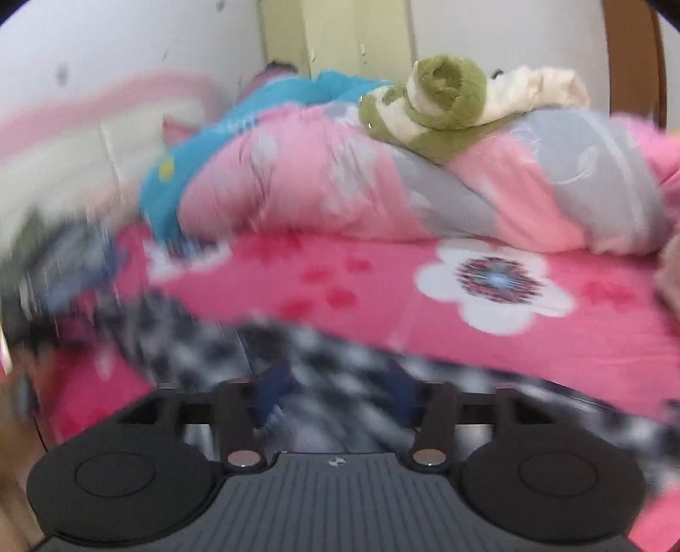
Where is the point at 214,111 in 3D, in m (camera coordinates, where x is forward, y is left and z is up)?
(1.485, 0.690, 0.994)

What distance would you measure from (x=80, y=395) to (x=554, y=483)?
20.49 inches

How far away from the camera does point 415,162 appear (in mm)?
503

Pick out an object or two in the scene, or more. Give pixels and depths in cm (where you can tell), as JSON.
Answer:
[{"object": "blanket", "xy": [312, 184], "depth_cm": 56.2}, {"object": "plaid garment", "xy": [297, 352]}]

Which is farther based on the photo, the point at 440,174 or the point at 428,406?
the point at 440,174

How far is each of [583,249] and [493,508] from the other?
2.083 ft

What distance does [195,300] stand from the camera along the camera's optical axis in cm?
50.5

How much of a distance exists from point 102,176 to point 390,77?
1840 millimetres

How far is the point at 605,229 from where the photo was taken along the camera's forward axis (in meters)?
0.407

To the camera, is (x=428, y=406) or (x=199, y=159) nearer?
(x=428, y=406)

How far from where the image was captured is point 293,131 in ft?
1.900

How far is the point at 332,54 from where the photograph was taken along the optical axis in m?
1.767

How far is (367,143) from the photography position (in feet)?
1.741

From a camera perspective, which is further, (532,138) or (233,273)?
(233,273)

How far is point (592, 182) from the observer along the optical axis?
375 mm

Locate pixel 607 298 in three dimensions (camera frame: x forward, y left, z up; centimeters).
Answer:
(37.7, -43.6, -1.5)

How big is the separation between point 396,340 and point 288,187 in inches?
14.00

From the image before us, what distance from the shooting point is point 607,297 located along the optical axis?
0.379 metres
